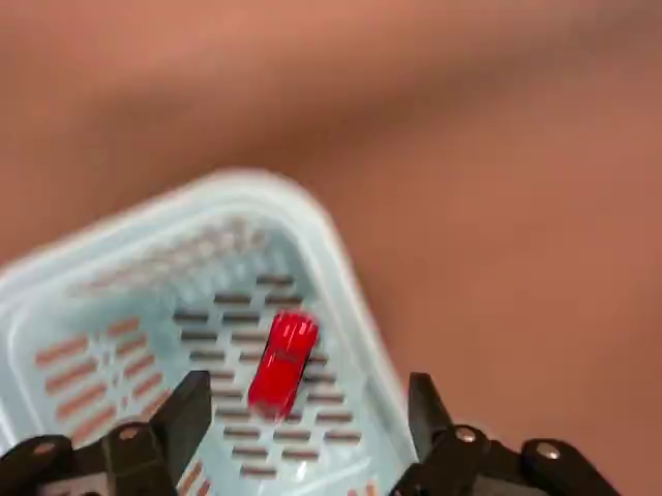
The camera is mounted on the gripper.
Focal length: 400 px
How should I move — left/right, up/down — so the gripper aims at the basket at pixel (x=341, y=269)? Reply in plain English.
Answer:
1.2 centimeters right and 3.2 centimeters up, then it's aligned.
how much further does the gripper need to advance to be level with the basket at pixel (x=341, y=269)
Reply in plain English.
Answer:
8.0 centimeters along the approach axis.
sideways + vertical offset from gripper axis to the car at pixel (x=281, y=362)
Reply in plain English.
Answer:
In gripper coordinates, pointing the fingers straight at the car at pixel (x=281, y=362) calls for a shift of 4.2 centimeters left and 7.5 centimeters down.
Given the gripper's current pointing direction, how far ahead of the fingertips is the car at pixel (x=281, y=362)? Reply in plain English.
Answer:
20.2 centimeters more.
